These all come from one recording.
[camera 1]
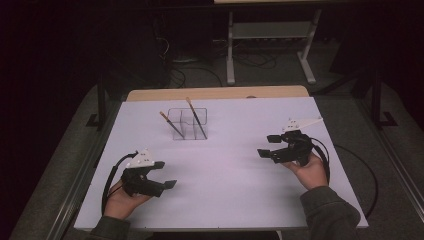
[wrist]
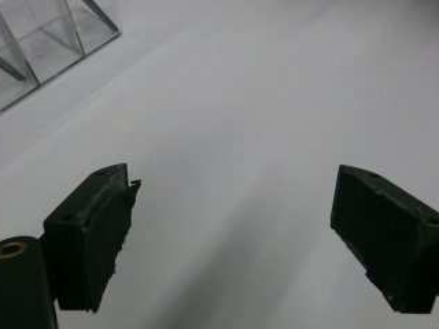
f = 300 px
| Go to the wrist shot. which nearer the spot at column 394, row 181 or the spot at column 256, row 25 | The spot at column 394, row 181. |
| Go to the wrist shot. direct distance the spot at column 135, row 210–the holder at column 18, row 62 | 12 cm. |
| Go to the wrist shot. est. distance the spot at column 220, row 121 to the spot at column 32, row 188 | 12 cm. |
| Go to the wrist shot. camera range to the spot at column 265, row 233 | 17 cm. |
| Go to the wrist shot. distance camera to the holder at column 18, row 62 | 18 cm. |
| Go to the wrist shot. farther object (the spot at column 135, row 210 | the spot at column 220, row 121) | The spot at column 220, row 121. |
